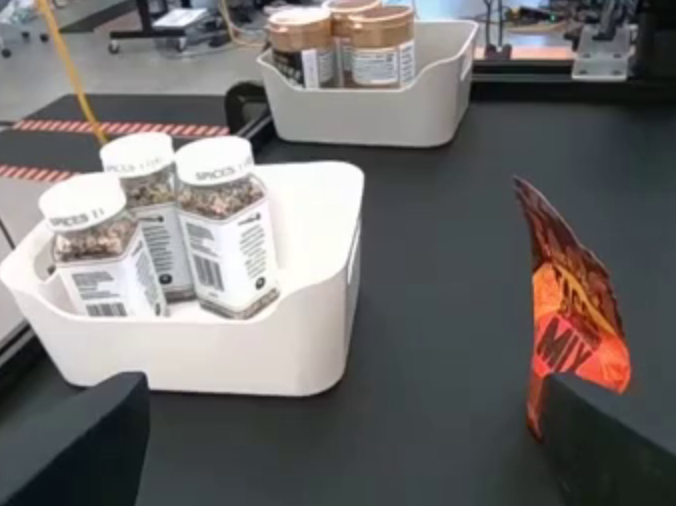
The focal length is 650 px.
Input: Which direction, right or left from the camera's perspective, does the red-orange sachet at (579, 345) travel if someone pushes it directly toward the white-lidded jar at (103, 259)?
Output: left
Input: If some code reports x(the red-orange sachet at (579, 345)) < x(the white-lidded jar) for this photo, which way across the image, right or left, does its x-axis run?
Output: left
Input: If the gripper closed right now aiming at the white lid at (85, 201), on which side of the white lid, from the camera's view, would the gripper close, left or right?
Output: right
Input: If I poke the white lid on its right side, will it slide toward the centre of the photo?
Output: no
